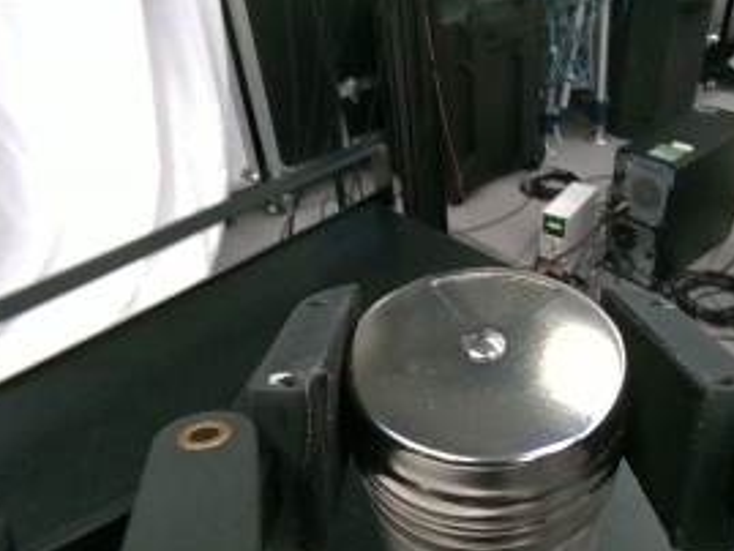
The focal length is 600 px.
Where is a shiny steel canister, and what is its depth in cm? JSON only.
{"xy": [487, 437], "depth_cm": 6.8}
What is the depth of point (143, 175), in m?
1.56
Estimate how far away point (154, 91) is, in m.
1.50
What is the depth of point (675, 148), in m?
1.42
